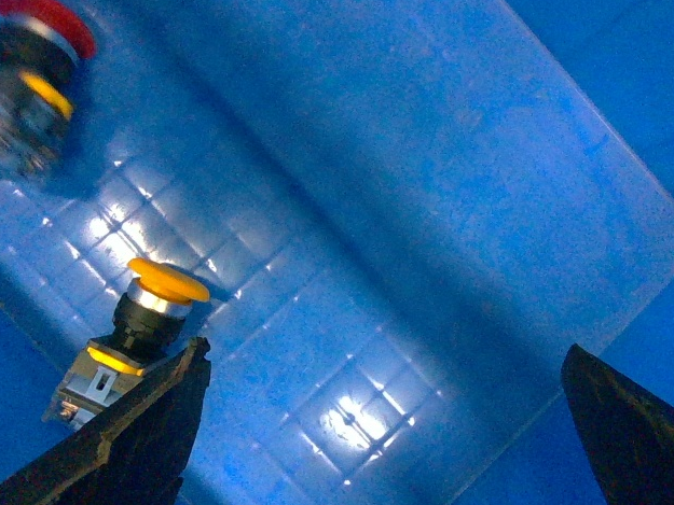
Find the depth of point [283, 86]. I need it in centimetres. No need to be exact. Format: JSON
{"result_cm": 22}
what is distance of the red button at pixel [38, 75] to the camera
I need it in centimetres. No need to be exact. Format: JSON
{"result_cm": 18}
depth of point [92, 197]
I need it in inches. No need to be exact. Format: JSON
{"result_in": 9}
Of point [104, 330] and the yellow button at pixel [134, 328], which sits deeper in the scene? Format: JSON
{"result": "point [104, 330]"}
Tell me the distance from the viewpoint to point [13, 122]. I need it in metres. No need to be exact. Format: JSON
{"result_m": 0.18}
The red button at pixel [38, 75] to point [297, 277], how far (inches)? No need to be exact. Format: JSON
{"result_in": 5}
